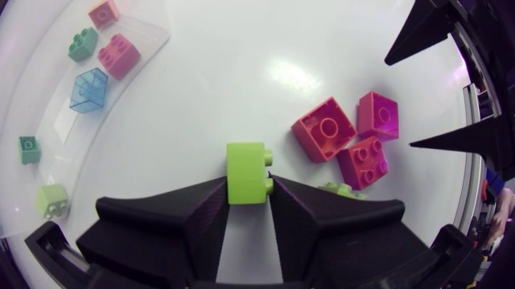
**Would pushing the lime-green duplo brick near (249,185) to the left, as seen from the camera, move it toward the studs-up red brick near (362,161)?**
No.

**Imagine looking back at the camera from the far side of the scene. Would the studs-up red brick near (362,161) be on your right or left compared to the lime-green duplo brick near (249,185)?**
Left.

